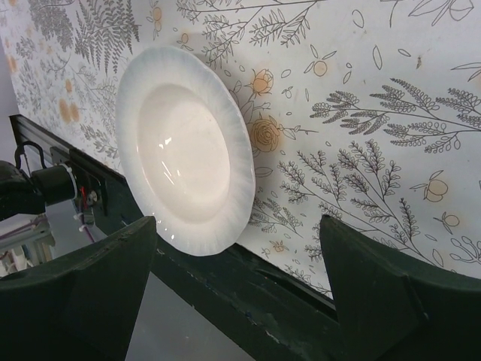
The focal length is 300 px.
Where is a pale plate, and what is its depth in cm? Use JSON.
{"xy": [184, 144], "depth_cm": 28.5}
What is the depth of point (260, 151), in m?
0.238
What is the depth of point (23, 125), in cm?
65.4
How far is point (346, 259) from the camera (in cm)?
11.1
